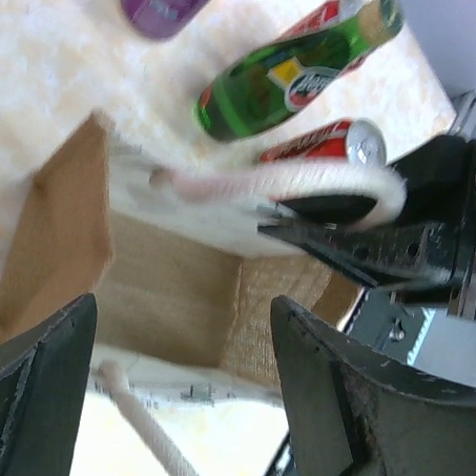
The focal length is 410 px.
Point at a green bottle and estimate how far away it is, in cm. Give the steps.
Position in the image: (271, 84)
Edge pixels: (284, 40), (317, 95)
Apparent size = √((317 − 284)² + (95 − 40)²) = 64 px
True size ≈ 4.8 cm
Depth = focal length × true size ÷ apparent size = 410 × 4.8 ÷ 64 = 30.8 cm
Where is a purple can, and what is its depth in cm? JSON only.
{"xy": [159, 20], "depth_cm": 34.9}
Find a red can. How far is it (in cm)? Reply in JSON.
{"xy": [355, 141], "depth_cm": 34.1}
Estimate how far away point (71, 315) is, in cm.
11.9
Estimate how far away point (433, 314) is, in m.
0.58
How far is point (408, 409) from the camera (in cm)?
5.7
